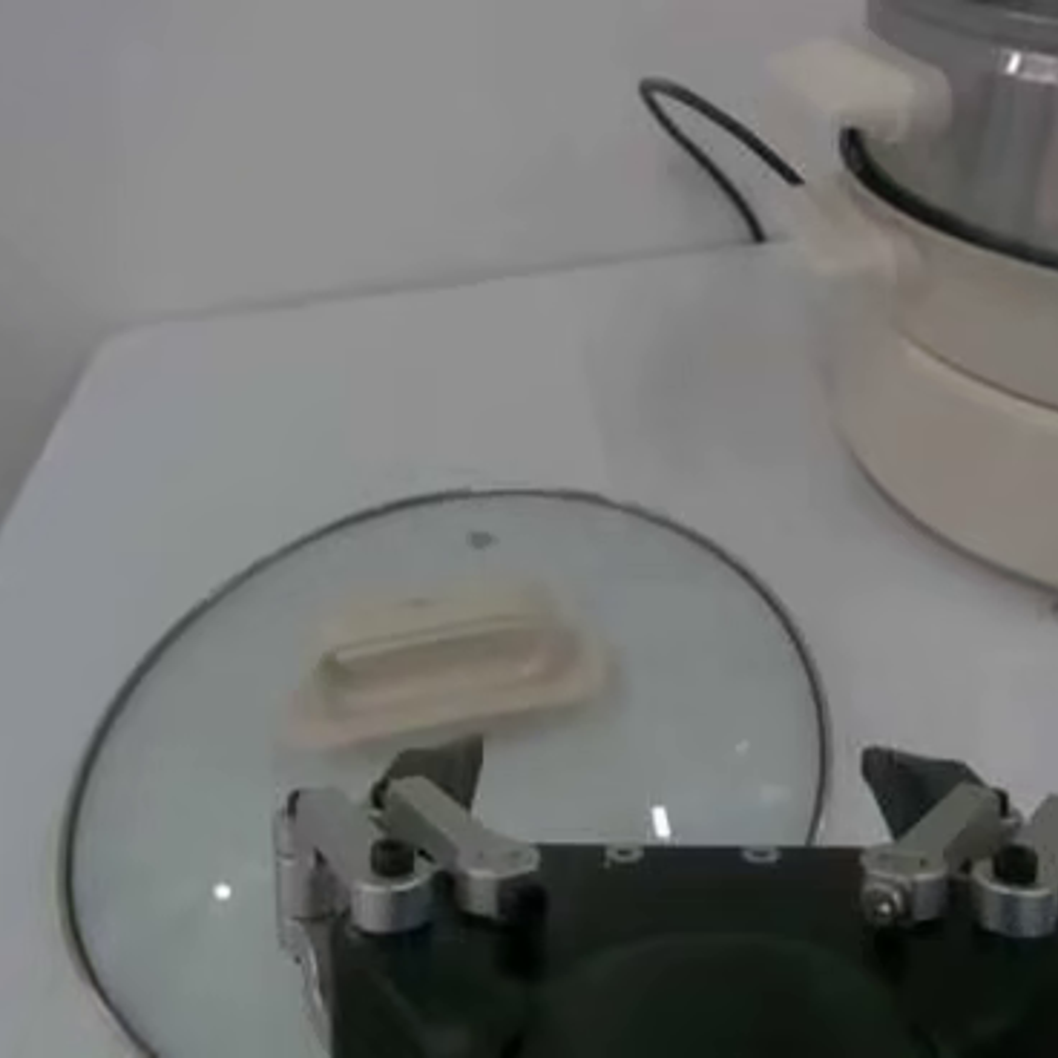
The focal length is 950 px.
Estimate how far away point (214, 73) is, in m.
0.544
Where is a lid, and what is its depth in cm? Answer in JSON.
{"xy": [610, 645], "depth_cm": 38.7}
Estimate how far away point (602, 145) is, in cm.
61.4
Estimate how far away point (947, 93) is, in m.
0.316
